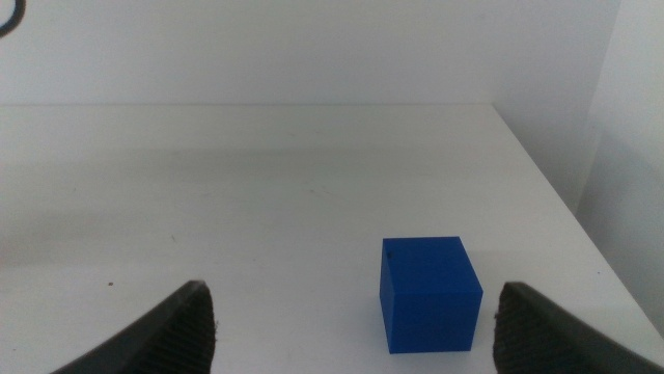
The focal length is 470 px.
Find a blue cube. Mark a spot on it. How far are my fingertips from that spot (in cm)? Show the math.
Where the fingertips would meet: pixel (354, 316), depth ≈ 11.9 cm
Blue cube: pixel (430, 284), depth ≈ 26.1 cm
Forward = object depth − fingertip depth = 26.1 − 11.9 = 14.2 cm
Right of the fingertips ≈ 5.1 cm
Down from the fingertips ≈ 2.1 cm
Distance = √(forward² + right² + down²) = √(14.2² + 5.1² + 2.1²) = 15.2 cm
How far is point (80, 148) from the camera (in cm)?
53.0
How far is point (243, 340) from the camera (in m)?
0.29
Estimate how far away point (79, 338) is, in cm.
29.9
